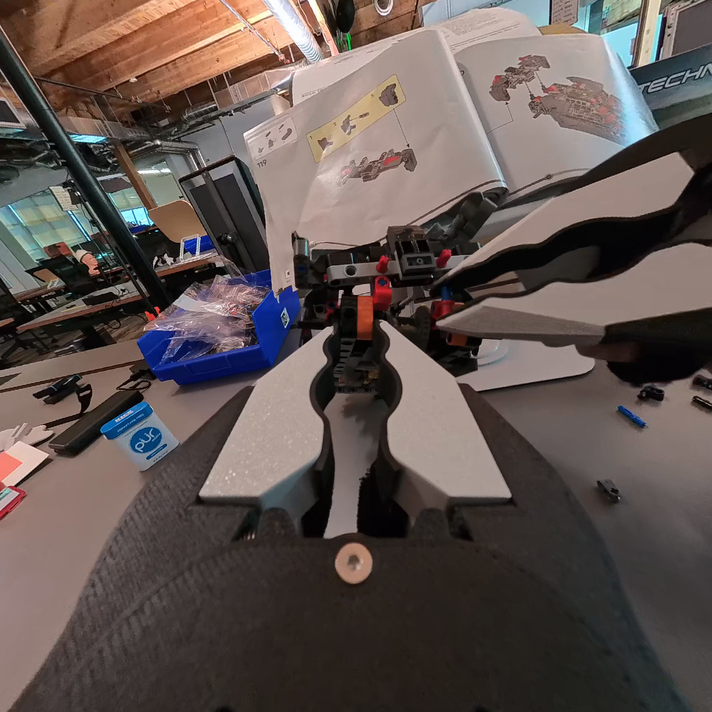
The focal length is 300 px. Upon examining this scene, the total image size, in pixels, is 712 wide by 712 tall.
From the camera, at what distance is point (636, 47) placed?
3.783 metres

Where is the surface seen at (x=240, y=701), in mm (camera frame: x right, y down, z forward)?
(-14, 43, 37)

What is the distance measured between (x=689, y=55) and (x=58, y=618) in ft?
3.194

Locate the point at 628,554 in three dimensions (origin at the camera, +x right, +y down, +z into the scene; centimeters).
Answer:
(17.4, 12.7, 19.1)

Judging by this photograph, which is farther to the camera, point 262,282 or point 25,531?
point 262,282

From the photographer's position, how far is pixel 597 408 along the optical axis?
0.934 ft

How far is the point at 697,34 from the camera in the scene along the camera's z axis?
59.3 cm

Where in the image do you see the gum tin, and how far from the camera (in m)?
(140, 437), 0.365 m

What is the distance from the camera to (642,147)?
0.121 metres

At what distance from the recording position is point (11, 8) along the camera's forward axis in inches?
131.31

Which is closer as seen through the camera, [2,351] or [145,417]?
[145,417]

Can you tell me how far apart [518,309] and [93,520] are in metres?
0.462

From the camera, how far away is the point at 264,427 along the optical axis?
7.9 cm

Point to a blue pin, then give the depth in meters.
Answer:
[632,416], 0.262 meters

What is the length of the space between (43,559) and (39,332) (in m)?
5.960

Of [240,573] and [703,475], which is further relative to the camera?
[703,475]

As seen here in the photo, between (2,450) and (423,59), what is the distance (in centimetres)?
81.2

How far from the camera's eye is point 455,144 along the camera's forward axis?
0.856 ft

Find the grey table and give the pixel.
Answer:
(559,462)

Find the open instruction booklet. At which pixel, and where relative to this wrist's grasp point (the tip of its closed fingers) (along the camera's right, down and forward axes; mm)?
(385,127), offset (28, -206, 137)

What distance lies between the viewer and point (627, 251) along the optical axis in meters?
0.131
